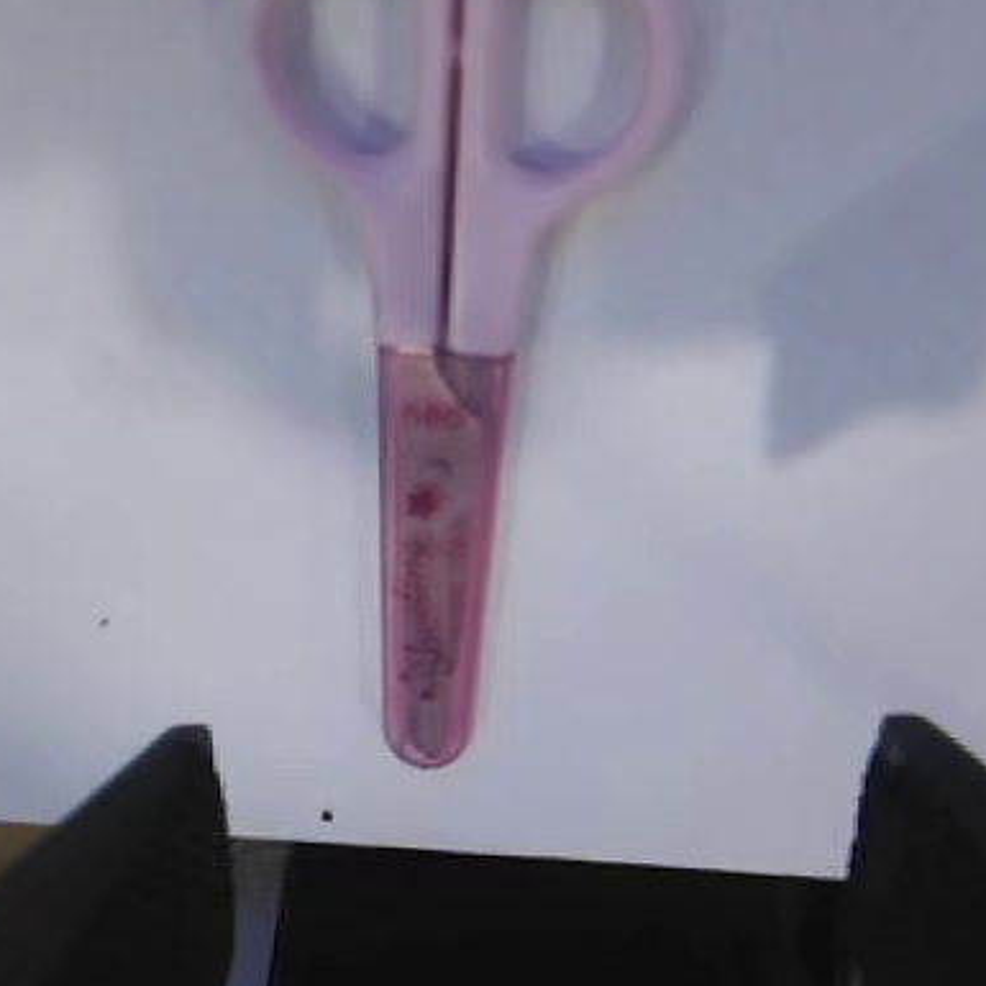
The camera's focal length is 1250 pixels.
<question>How far does the hand need to go straight ahead to be even with the pink scissors located at (449,313)?</question>
<answer>61 millimeters</answer>
<question>To center the pink scissors located at (449,313) on the gripper's axis, what sideways and vertical motion is required?</question>
<answer>left: 10 millimeters / up: 26 millimeters</answer>
